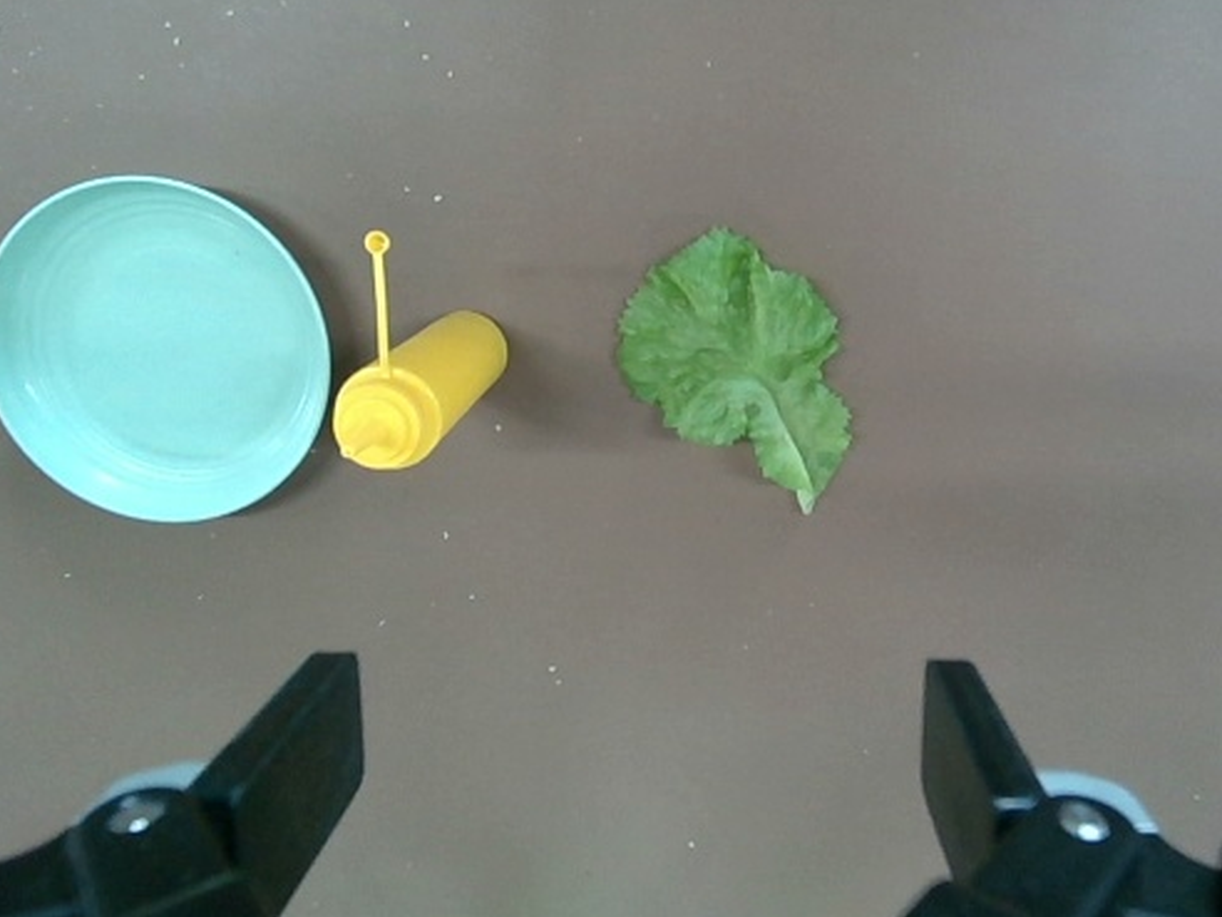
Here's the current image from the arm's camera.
Width of the lettuce at x=726, y=339 please. Measure in cm. Answer: It's about 14.7 cm across.
Width of the mint-green plate at x=147, y=326 please. Measure in cm. Answer: It's about 19.8 cm across.
What's the camera depth reading for the mint-green plate at x=147, y=326 in cm? Answer: Looks like 55.3 cm.
Distance from camera: which is greater, the lettuce at x=726, y=339 or the yellow squeeze bottle at x=401, y=403? Answer: Probably the lettuce.
